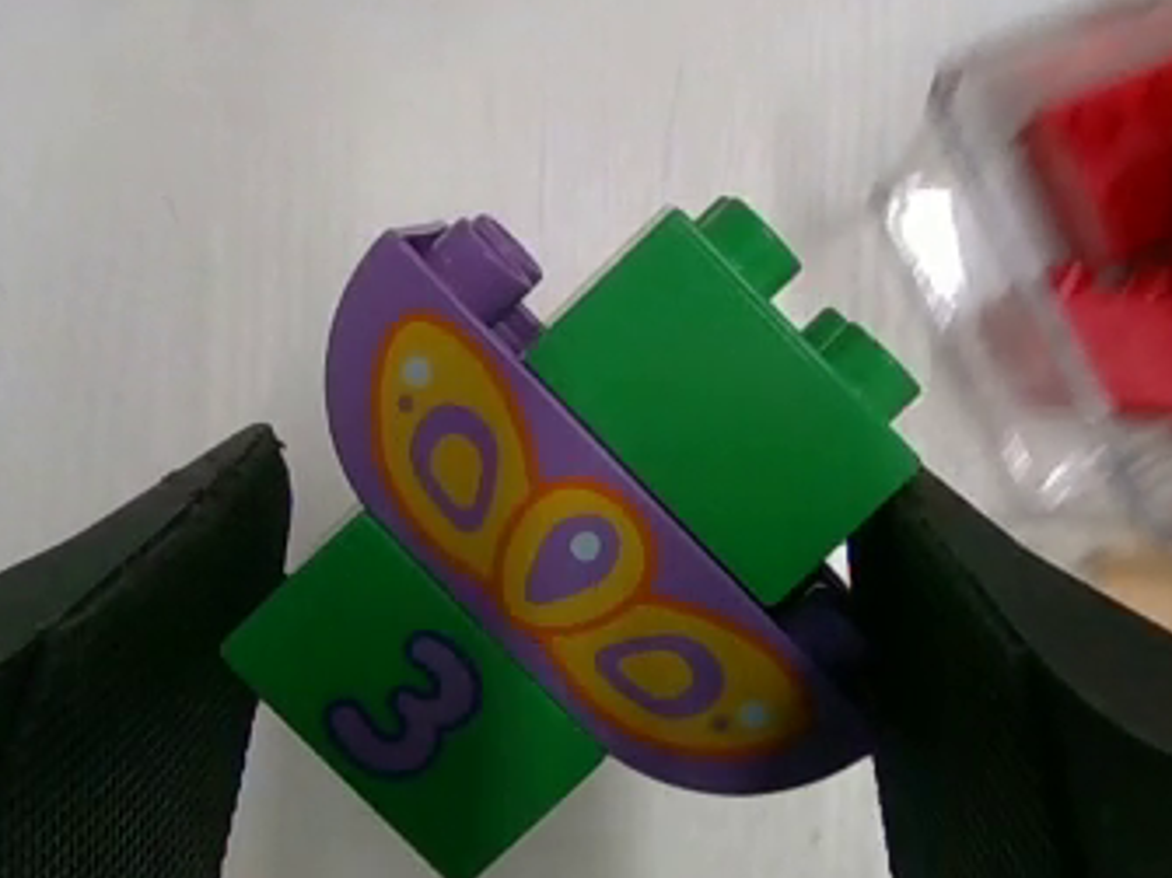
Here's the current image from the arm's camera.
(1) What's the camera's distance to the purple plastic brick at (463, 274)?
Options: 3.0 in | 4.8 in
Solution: 4.8 in
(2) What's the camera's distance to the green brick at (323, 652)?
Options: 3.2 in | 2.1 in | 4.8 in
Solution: 4.8 in
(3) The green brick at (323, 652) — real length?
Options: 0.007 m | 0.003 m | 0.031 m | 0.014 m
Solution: 0.031 m
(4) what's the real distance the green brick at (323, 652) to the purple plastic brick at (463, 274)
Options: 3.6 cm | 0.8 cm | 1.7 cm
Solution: 3.6 cm
